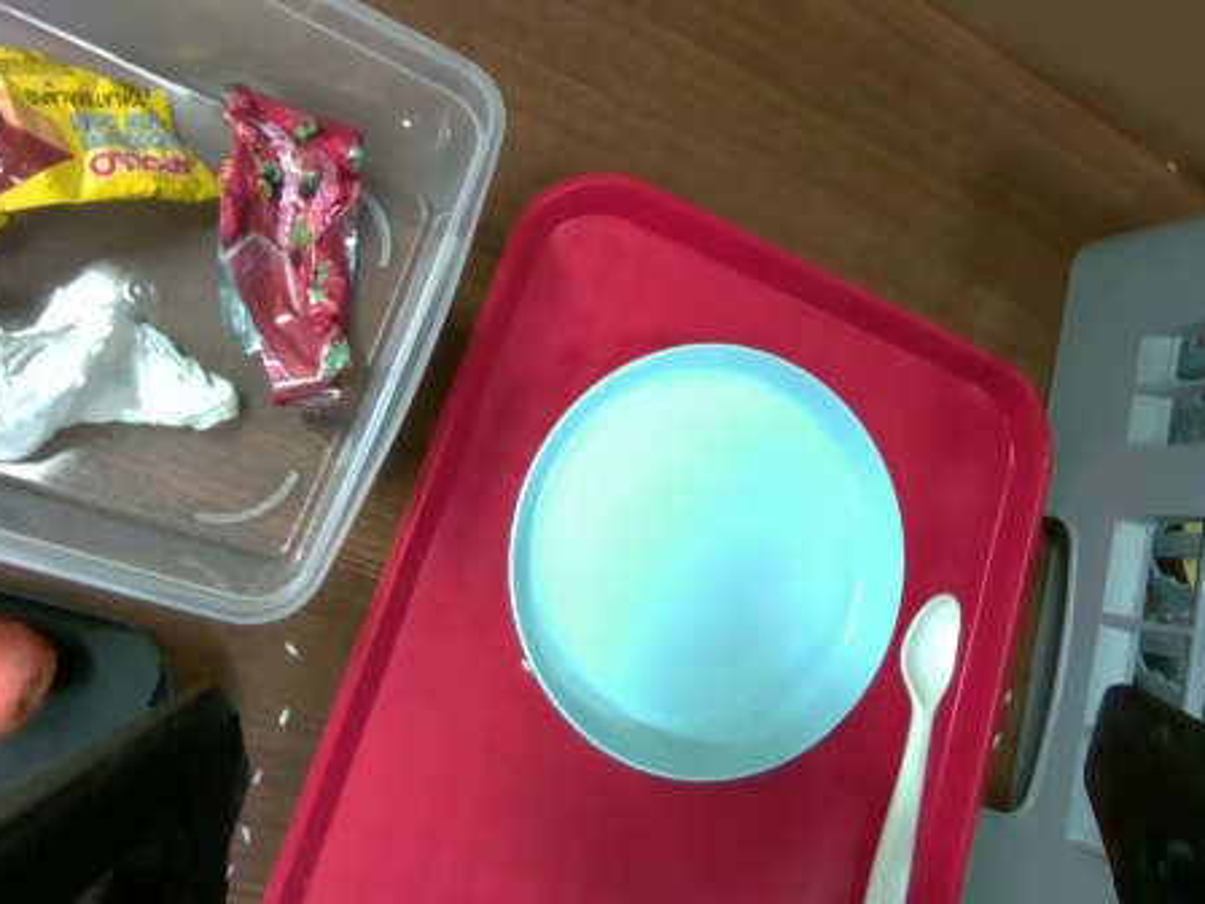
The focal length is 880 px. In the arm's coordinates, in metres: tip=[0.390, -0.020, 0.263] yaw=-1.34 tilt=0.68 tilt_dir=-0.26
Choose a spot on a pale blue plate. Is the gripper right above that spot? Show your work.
Pale blue plate: at (706, 531)
Going straight down, the gripper lands at: (419, 589)
Error right in the image ≈ 0.123 m
Error up in the image ≈ 0.025 m
Image right, in the arm's axes = (cos(yaw), sin(yaw)) = (cos(-1.34), sin(-1.34)) = (0.229, -0.973)
Image up, in the arm's axes = (-sin(yaw), cos(yaw)) = (0.973, 0.229)
Move = error right · image right + error up · image up = 0.123 · (0.229, -0.973) + 0.025 · (0.973, 0.229) = (0.052, -0.114) m
New position = tip + move = (0.390, -0.020) + (0.052, -0.114) = (0.442, -0.134) m
Distance to move = √(0.052² + (-0.114)²) = 0.125 m
Lined up (within 0.02 m)? 0.125 ≥ 0.02, so no
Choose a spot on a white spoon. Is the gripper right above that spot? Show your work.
White spoon: at (931, 636)
Going straight down, the gripper lands at: (419, 589)
Error right in the image ≈ 0.241 m
Error up in the image ≈ -0.024 m
Image right, in the arm's axes = (cos(yaw), sin(yaw)) = (cos(-1.34), sin(-1.34)) = (0.229, -0.973)
Image up, in the arm's axes = (-sin(yaw), cos(yaw)) = (0.973, 0.229)
Move = error right · image right + error up · image up = 0.241 · (0.229, -0.973) + (-0.024) · (0.973, 0.229) = (0.032, -0.240) m
New position = tip + move = (0.390, -0.020) + (0.032, -0.240) = (0.422, -0.260) m
Distance to move = √(0.032² + (-0.240)²) = 0.242 m
Lined up (within 0.02 m)? 0.242 ≥ 0.02, so no
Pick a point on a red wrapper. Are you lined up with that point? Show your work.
Red wrapper: at (291, 168)
Going straight down, the gripper lands at: (419, 589)
Error right in the image ≈ -0.057 m
Error up in the image ≈ 0.158 m
Image right, in the arm's axes = (cos(yaw), sin(yaw)) = (cos(-1.34), sin(-1.34)) = (0.229, -0.973)
Image up, in the arm's axes = (-sin(yaw), cos(yaw)) = (0.973, 0.229)
Move = error right · image right + error up · image up = -0.057 · (0.229, -0.973) + 0.158 · (0.973, 0.229) = (0.141, 0.092) m
New position = tip + move = (0.390, -0.020) + (0.141, 0.092) = (0.531, 0.072) m
Distance to move = √(0.141² + 0.092²) = 0.168 m
Lined up (within 0.02 m)? 0.168 ≥ 0.02, so no
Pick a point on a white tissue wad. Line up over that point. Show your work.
White tissue wad: at (90, 367)
Going straight down, the gripper lands at: (419, 589)
Error right in the image ≈ -0.117 m
Error up in the image ≈ 0.077 m
Image right, in the arm's axes = (cos(yaw), sin(yaw)) = (cos(-1.34), sin(-1.34)) = (0.229, -0.973)
Image up, in the arm's axes = (-sin(yaw), cos(yaw)) = (0.973, 0.229)
Move = error right · image right + error up · image up = -0.117 · (0.229, -0.973) + 0.077 · (0.973, 0.229) = (0.048, 0.131) m
New position = tip + move = (0.390, -0.020) + (0.048, 0.131) = (0.438, 0.111) m
Distance to move = √(0.048² + 0.131²) = 0.140 m
Lined up before the move (within 0.02 m)? 0.140 ≥ 0.02, so no
